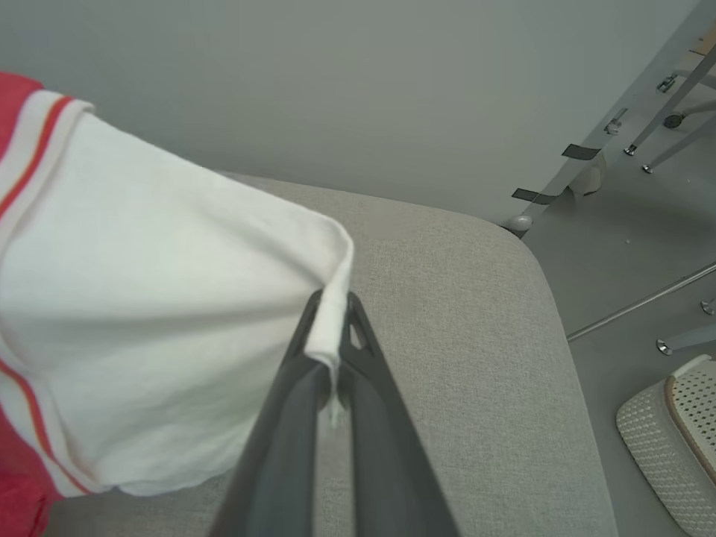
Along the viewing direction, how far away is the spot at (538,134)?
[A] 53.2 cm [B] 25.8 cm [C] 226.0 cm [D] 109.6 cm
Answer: [A] 53.2 cm
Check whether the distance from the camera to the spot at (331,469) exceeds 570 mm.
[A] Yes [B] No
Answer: [B] No
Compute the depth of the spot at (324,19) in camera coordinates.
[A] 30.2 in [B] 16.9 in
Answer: [B] 16.9 in
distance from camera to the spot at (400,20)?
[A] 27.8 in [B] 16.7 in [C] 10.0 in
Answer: [B] 16.7 in
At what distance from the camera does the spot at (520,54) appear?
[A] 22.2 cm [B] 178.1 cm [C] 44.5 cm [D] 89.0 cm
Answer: [C] 44.5 cm
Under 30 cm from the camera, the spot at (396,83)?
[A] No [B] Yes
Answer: [A] No
